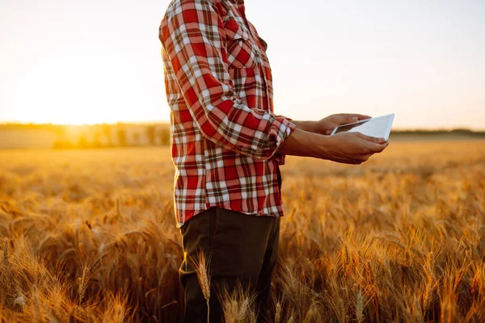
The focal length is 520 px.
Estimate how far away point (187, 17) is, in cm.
160.5
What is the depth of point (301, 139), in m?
1.601
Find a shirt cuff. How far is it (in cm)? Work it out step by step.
Pixel: (280, 136)
Opposite edges: (276, 163), (283, 117)
Span in the image = sqrt((283 - 276)^2 + (163 - 117)^2) = 47 px
Real span ≈ 14.0 cm
Distance from the camera = focal length * real span / span in the image = 520 * 14.0 / 47 = 154.9 cm
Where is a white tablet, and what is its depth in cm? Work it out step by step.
Pixel: (369, 127)
Opposite edges: (333, 130), (391, 124)
Span in the image = sqrt((391 - 333)^2 + (130 - 124)^2) = 58 px
Real span ≈ 19.0 cm
Distance from the camera = focal length * real span / span in the image = 520 * 19.0 / 58 = 170.3 cm
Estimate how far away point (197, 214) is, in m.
1.727
